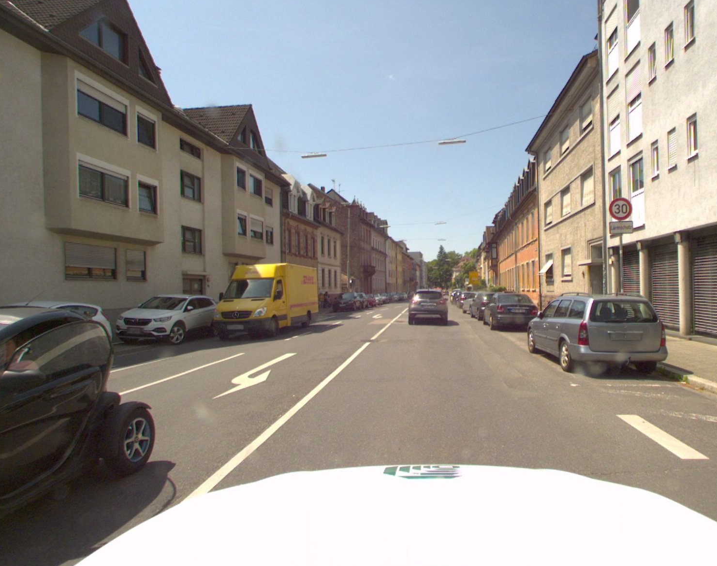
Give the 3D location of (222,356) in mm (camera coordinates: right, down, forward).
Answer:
(-3281, 1810, 12120)

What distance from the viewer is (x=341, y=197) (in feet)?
245

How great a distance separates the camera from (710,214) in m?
9.82

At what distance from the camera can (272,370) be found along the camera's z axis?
9.43m

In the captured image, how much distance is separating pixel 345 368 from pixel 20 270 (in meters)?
12.2

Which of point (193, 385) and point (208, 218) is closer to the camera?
point (193, 385)

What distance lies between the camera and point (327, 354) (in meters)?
11.4

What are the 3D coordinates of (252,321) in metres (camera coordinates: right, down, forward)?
(-3.46, 1.27, 16.29)

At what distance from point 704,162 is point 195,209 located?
2262cm

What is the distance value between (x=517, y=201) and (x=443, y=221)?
50.6 feet

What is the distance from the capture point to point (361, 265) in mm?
65531

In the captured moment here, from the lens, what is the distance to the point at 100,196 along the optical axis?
60.7ft

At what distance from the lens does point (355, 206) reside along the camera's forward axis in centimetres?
6572

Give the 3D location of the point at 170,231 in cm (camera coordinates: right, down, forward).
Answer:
(-864, -239, 2333)

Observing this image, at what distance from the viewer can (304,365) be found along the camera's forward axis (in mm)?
9950

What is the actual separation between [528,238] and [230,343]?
23.5 metres

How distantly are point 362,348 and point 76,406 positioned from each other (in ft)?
28.7

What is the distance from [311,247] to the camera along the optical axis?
4409 centimetres

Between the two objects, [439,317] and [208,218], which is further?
[208,218]

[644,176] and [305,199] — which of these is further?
[305,199]

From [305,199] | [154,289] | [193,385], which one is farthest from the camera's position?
[305,199]

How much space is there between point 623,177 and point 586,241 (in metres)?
4.44

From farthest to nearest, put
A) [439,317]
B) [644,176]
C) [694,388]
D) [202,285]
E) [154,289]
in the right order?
[202,285] → [154,289] → [439,317] → [644,176] → [694,388]
